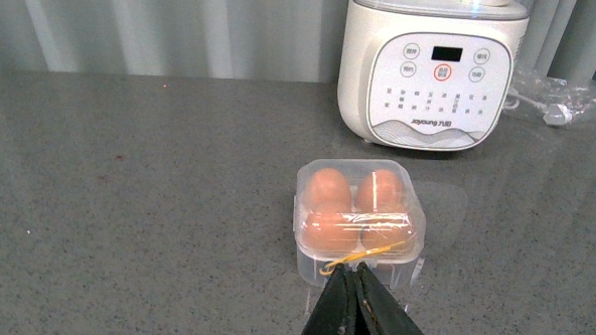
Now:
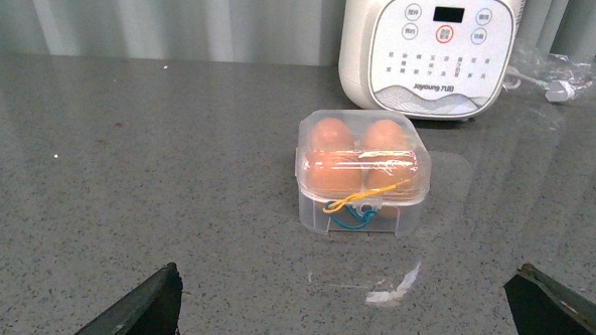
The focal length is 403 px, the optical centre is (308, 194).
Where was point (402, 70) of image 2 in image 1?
[400, 106]
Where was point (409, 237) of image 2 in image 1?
[403, 290]
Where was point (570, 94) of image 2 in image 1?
[567, 118]
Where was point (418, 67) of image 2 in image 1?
[416, 103]
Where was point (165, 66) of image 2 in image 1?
[165, 85]
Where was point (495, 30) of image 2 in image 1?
[493, 69]
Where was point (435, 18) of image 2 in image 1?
[433, 57]
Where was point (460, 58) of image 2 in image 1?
[458, 95]
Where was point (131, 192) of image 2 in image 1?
[133, 239]
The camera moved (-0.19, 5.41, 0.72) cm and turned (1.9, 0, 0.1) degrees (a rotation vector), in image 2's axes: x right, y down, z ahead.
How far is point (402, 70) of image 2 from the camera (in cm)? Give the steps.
In image 1: (400, 106)
Lens distortion: small
Without the rotation = (400, 106) rotated by (-1.9, 0, -0.1) degrees = (399, 120)
Disparity in y = 120 - 70 = 50 px
Pixels from centre = 120 - 194 = -74 px
Depth = (focal length * move down - pixels from centre * move ahead) / disparity = (403 * 5.41 - (-74) * 0.72) / 50 = (2180.23 - (-53.28)) / 50 = 2233.51 / 50 = 44.7 cm
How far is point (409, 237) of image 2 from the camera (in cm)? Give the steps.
In image 1: (403, 290)
Lens distortion: small
Without the rotation = (403, 290) rotated by (-1.9, 0, -0.1) degrees = (404, 304)
Disparity in y = 304 - 237 = 67 px
Pixels from centre = 304 - 194 = 110 px
Depth = (focal length * move down - pixels from centre * move ahead) / disparity = (403 * 5.41 - 110 * 0.72) / 67 = (2180.23 - 79.2) / 67 = 2101.03 / 67 = 31.4 cm
